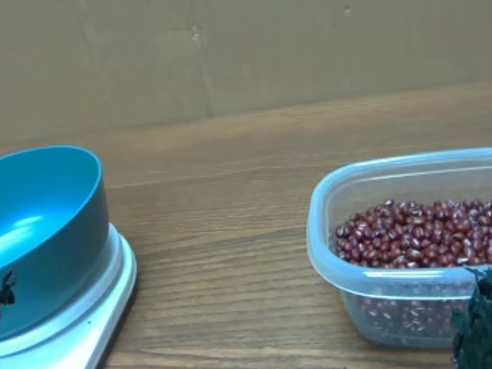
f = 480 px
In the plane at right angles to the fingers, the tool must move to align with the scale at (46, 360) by 4.7 inches left and 7.5 inches down.
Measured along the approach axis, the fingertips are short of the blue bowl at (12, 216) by 10.6 inches.
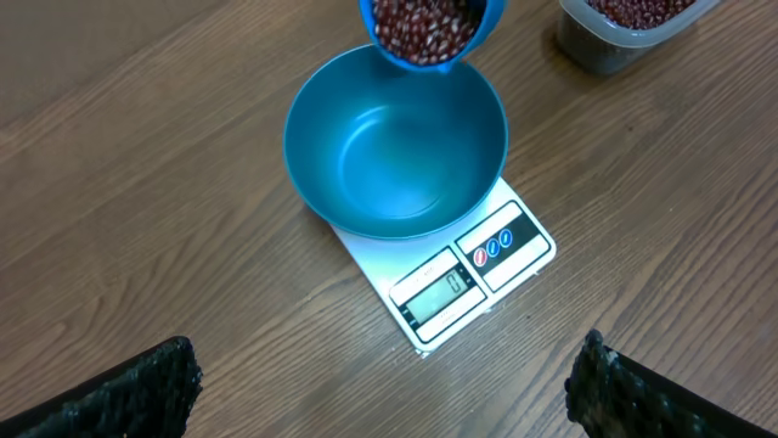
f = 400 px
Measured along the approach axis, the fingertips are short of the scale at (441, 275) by 8.4 inches.
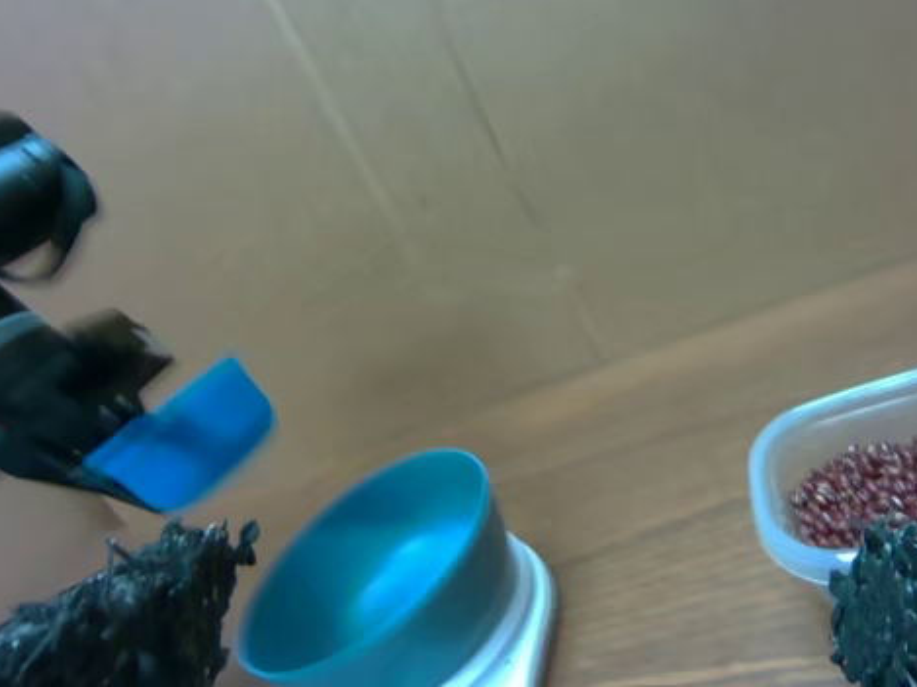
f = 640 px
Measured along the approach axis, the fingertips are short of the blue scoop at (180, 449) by 7.8 inches.
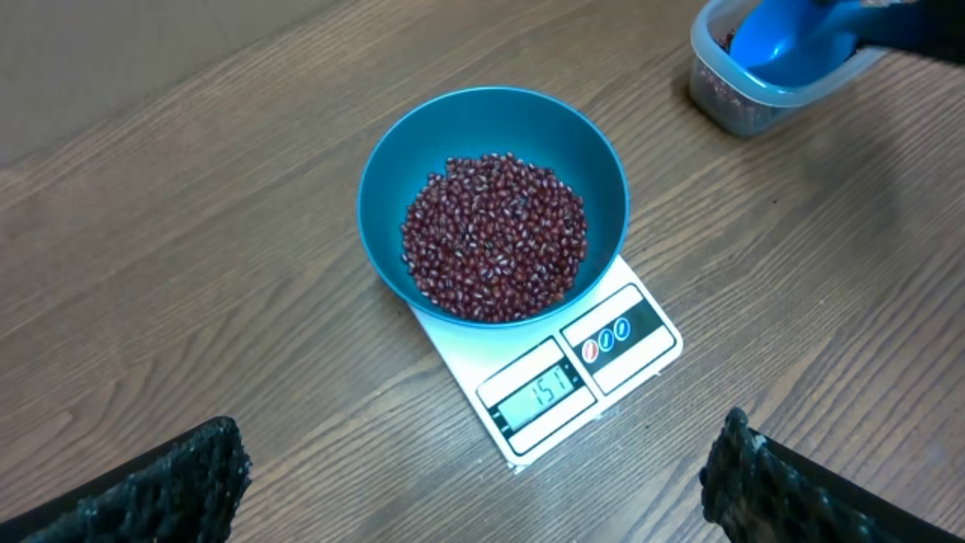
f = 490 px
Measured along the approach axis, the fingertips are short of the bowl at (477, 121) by 11.5 inches.
